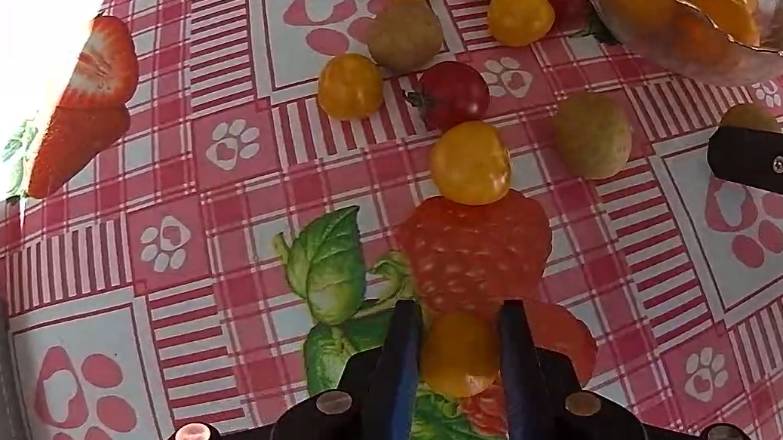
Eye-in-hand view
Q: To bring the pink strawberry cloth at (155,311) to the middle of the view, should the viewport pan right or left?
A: left
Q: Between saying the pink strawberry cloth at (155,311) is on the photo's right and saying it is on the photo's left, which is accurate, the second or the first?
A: the second
